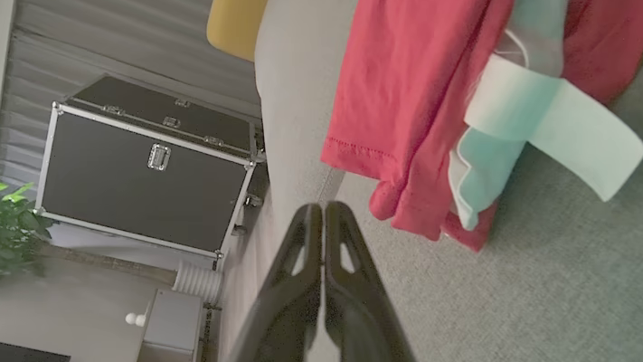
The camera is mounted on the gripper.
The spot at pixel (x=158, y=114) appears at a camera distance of 9.6 feet.
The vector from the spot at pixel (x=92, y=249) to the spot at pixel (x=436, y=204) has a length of 12.7 feet.
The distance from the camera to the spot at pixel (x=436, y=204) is 0.6 feet.
